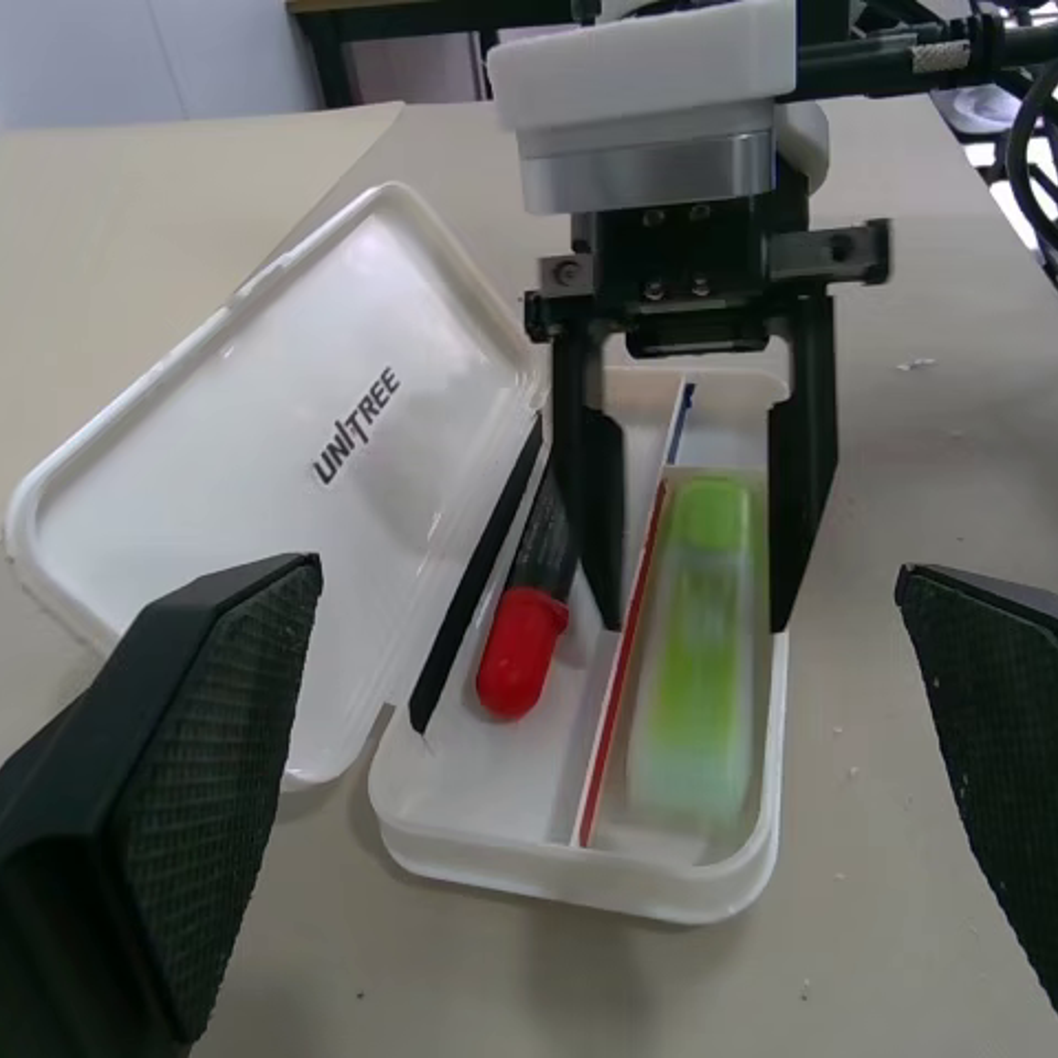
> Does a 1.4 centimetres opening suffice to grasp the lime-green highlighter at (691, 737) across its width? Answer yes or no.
no
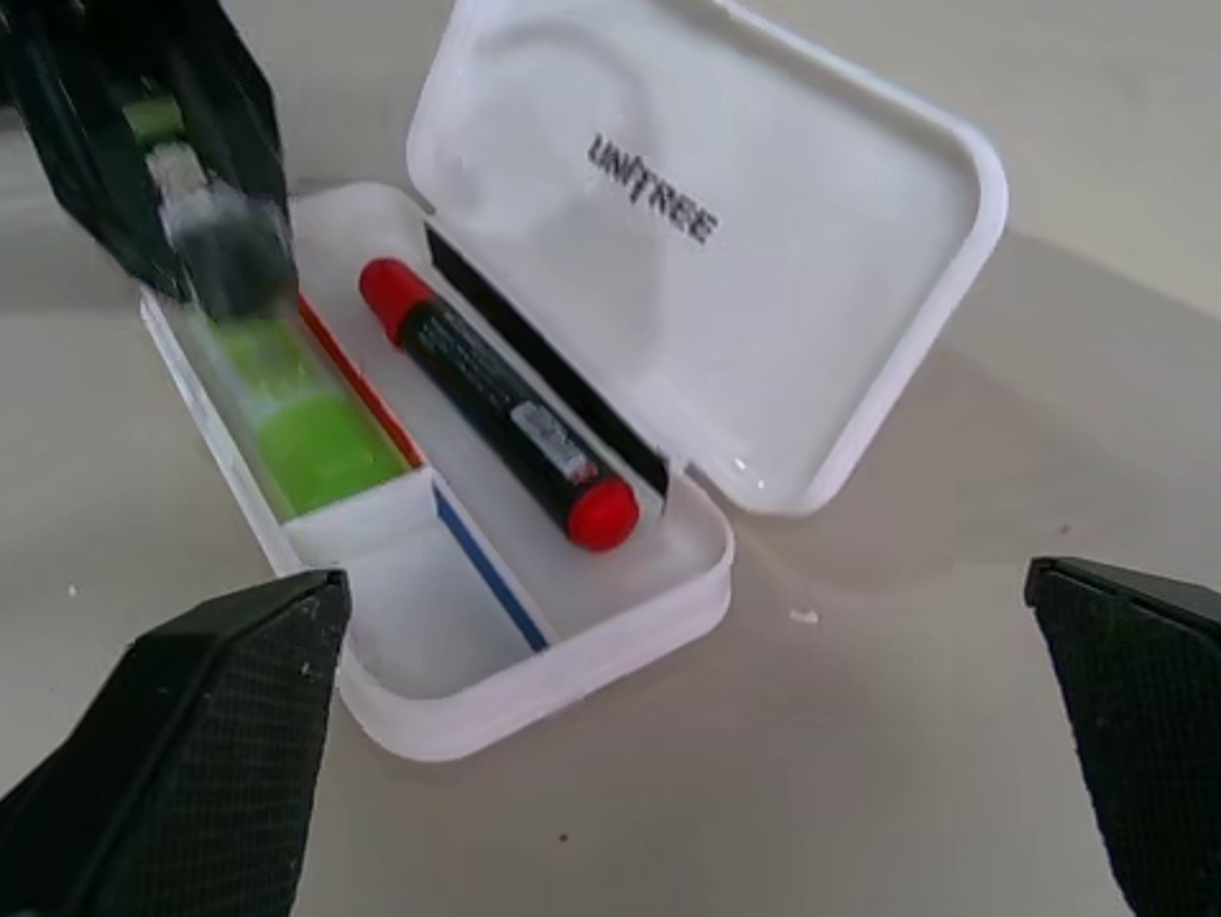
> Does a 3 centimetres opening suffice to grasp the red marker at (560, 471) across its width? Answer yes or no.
yes
